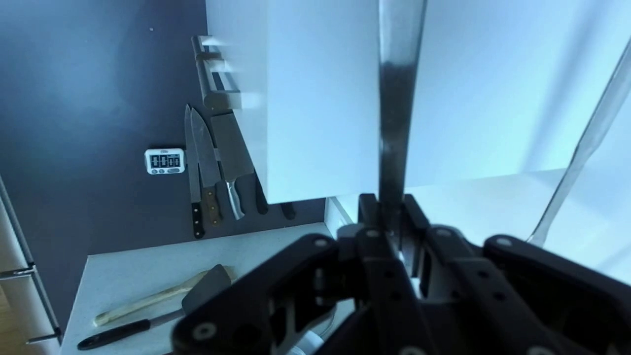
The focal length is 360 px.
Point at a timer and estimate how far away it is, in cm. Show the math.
Location: (164, 161)
Edges: (164, 148), (165, 174)
Size in pixels = √((165 − 164)² + (174 − 148)²) = 26 px
Actual size ≈ 6.4 cm
Distance from the camera = focal length × actual size / size in pixels = 360 × 6.4 / 26 = 88.6 cm
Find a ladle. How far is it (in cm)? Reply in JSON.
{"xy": [396, 113], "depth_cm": 12.5}
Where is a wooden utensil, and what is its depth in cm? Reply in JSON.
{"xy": [153, 299], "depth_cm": 80.5}
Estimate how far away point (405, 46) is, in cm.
11.2
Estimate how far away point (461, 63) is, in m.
0.264
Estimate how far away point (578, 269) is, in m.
0.106
